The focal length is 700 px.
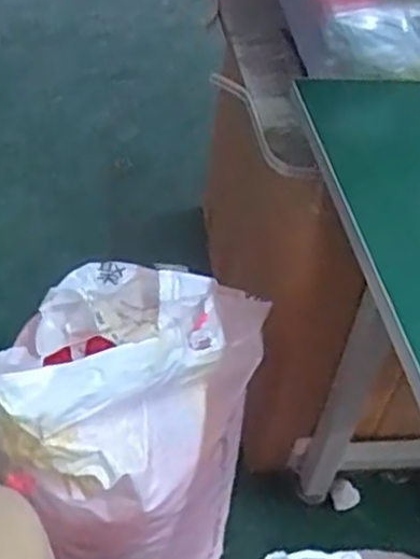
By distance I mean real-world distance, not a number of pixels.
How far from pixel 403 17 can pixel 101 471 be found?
1.939ft

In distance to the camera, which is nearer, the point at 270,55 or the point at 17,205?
the point at 270,55

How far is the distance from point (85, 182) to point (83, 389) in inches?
52.19

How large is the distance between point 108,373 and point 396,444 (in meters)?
0.66

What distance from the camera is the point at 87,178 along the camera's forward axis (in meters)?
2.01

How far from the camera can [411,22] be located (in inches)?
29.71

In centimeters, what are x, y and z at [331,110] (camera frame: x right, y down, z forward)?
(13.8, -19.2, 78.9)

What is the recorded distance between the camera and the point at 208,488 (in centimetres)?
97.5

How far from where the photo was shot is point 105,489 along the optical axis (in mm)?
808

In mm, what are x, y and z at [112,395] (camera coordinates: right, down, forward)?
(-104, 121, 763)

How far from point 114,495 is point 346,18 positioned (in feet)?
1.91

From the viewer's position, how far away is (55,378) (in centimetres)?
74.9

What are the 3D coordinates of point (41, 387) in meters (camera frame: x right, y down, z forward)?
(-0.176, 0.111, 0.748)

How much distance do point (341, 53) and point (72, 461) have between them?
0.53m

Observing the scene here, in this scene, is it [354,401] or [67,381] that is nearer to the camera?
[67,381]

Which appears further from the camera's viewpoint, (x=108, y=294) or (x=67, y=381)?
(x=108, y=294)

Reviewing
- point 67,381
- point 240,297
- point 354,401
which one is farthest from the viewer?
point 354,401

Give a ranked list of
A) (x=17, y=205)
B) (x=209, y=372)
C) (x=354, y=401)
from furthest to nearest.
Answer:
(x=17, y=205) → (x=354, y=401) → (x=209, y=372)

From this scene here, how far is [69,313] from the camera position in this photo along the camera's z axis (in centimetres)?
98.8

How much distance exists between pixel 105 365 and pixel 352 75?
0.42 meters

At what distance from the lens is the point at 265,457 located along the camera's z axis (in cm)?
127.2

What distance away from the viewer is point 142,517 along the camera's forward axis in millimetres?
849

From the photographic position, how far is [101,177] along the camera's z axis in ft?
6.74
